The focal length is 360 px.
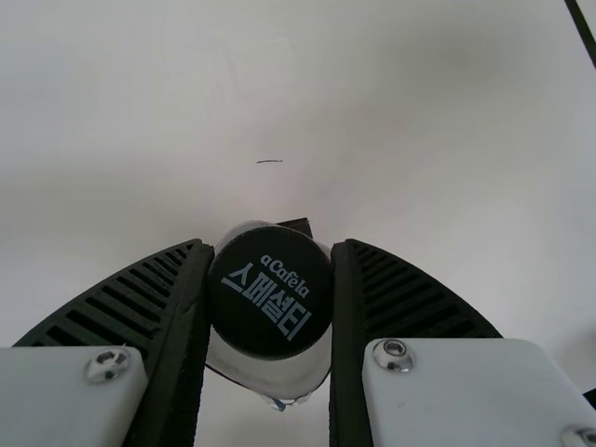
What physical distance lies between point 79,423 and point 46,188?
286 mm

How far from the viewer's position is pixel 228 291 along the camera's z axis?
0.107 meters

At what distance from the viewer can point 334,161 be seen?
0.334m

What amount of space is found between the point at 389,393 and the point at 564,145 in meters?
0.439

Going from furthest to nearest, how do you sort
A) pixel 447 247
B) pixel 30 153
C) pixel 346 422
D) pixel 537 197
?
pixel 537 197, pixel 447 247, pixel 30 153, pixel 346 422

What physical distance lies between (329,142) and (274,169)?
2.33 inches

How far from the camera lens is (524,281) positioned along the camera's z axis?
1.130 ft

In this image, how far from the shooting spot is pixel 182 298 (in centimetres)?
9.5

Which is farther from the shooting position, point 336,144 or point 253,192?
point 336,144

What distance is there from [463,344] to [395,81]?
342 millimetres

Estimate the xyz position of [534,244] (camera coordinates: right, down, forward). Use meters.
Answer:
(0.233, 0.026, 0.355)

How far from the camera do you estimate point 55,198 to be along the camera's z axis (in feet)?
0.928

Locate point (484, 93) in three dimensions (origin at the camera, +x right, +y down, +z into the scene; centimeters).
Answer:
(19.9, -13.2, 38.3)

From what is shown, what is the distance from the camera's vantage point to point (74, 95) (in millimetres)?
303

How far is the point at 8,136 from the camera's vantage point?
0.939ft

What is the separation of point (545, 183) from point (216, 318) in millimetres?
392

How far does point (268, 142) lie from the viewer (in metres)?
0.326

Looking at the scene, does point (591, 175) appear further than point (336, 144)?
Yes

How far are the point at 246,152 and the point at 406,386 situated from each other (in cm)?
27.9

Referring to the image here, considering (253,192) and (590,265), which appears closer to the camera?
(253,192)

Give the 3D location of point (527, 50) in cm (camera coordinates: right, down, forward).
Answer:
(26.1, -19.0, 40.8)

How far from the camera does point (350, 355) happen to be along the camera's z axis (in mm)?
77

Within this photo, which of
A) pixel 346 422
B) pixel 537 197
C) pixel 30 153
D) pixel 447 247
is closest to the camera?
pixel 346 422
